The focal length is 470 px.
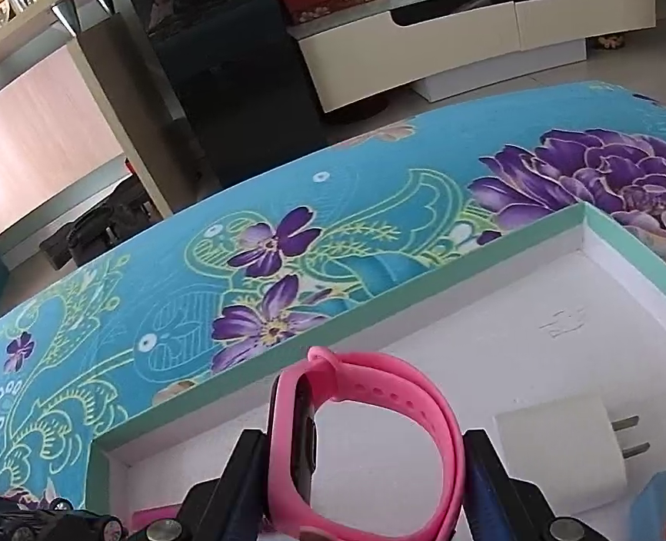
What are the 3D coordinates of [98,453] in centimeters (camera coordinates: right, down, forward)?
(-12.4, 9.2, 21.2)

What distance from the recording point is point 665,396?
6.28 inches

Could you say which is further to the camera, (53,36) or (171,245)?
(53,36)

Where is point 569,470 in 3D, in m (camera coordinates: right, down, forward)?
(0.079, 0.066, 0.133)

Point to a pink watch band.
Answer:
(370,462)

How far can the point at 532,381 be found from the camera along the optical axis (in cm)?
19.0

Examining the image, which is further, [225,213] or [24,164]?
[24,164]

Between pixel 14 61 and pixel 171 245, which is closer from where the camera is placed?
pixel 171 245

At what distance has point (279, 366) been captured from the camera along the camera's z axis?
0.730ft

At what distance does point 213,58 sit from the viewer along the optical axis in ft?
3.534

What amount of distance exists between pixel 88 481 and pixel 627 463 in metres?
0.245

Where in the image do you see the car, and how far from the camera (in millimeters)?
(8, 523), 109 millimeters

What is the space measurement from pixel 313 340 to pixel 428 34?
4.009 feet

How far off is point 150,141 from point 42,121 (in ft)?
1.556

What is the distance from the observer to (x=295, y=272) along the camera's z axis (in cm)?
29.6

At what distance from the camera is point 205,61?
107.8 centimetres

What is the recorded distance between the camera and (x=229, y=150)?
1.240 metres

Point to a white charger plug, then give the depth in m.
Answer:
(570,446), 0.138 m

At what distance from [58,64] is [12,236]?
0.750 meters

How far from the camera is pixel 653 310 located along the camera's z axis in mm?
189
